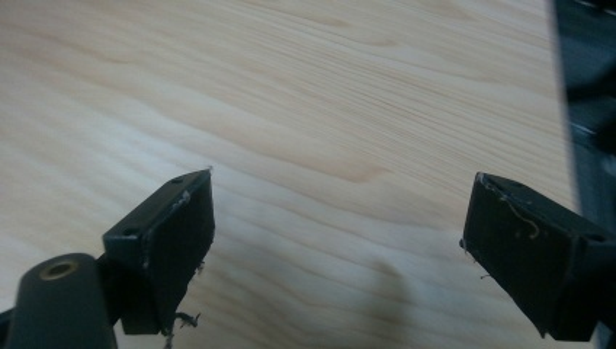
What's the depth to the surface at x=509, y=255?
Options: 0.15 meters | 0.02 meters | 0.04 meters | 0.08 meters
0.08 meters
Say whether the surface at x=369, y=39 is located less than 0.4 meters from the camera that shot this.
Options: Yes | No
Yes
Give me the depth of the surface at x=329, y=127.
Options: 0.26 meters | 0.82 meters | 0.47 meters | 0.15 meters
0.15 meters
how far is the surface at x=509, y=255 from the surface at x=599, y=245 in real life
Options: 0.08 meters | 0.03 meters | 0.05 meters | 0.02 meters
0.02 meters
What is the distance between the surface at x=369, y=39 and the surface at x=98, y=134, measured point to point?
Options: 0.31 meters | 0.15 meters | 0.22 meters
0.15 meters
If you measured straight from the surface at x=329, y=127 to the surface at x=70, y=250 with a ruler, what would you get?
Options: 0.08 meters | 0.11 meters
0.11 meters
